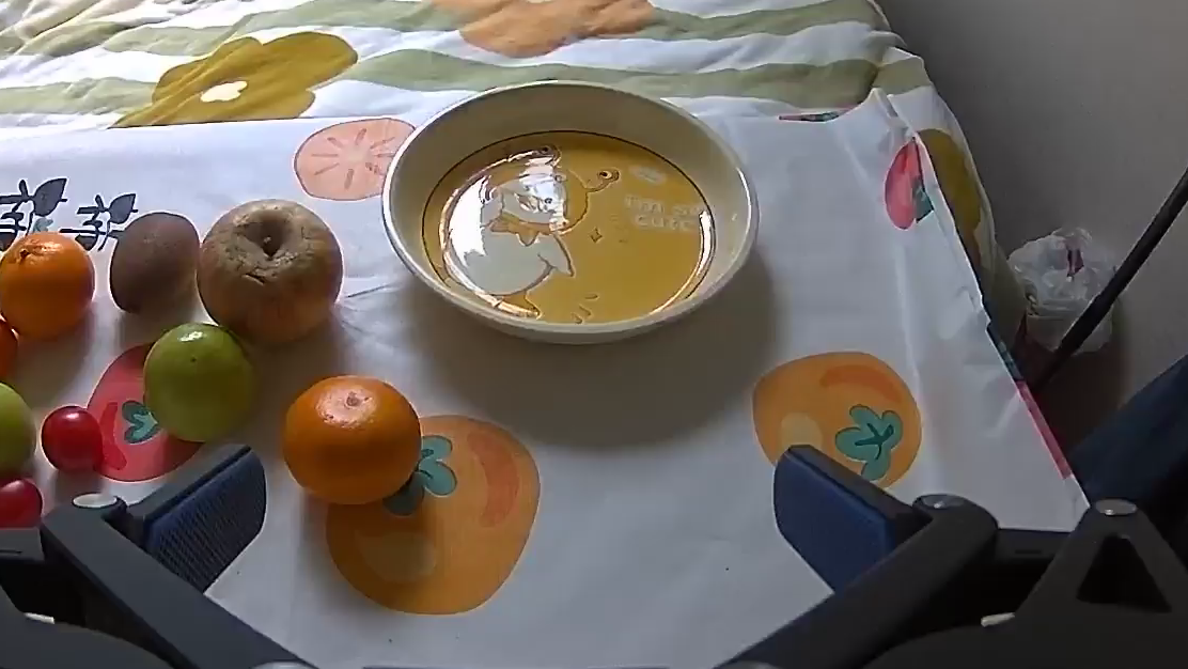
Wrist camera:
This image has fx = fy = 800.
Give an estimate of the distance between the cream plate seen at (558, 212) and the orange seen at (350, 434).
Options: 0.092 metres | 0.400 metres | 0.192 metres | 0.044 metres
0.192 metres

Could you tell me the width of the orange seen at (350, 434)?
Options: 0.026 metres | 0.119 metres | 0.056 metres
0.056 metres

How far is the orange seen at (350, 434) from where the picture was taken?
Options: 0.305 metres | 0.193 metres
0.305 metres

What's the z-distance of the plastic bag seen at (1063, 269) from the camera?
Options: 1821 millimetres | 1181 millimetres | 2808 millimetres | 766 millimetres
766 millimetres

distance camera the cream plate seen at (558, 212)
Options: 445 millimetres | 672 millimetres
445 millimetres

